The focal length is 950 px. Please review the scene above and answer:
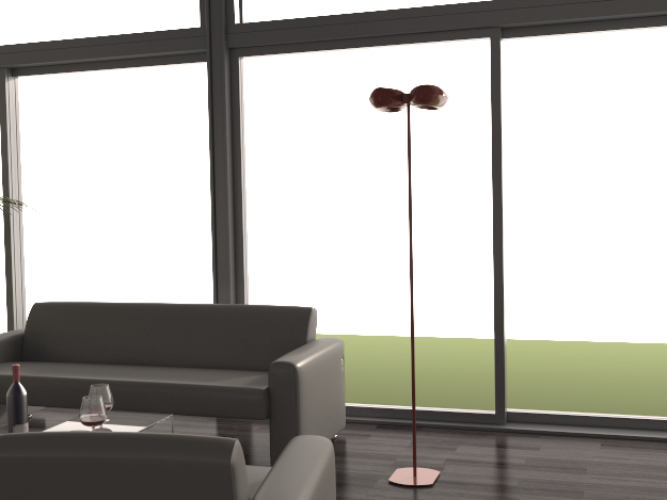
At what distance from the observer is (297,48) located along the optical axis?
5550 mm

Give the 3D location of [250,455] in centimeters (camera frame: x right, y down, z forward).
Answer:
(-43, 105, 481)

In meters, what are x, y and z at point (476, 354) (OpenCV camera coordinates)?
(1.16, 0.85, 7.81)

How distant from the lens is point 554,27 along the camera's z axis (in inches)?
205

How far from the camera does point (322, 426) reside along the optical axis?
4796 mm

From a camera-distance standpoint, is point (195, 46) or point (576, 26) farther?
point (195, 46)

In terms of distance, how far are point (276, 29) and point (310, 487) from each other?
3.56 meters

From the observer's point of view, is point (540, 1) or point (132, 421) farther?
point (540, 1)

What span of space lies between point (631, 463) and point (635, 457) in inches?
4.1

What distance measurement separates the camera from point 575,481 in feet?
14.3

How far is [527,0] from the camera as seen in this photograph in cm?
512

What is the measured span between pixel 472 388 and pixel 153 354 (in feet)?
7.48

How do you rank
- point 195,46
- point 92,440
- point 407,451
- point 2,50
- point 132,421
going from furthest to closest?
point 2,50, point 195,46, point 407,451, point 132,421, point 92,440

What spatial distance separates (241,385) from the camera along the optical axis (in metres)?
4.52

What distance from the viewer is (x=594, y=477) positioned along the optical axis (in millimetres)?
4409

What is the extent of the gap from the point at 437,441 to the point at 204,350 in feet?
4.44

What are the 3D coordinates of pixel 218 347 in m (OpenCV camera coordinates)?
(-0.64, 0.54, 5.20)

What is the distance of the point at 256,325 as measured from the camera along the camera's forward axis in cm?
517

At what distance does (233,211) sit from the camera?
225 inches

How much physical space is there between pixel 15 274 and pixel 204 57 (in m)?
1.96

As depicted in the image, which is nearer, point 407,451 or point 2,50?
point 407,451

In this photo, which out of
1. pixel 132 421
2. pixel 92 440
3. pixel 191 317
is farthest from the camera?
pixel 191 317

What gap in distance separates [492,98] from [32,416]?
11.0 feet
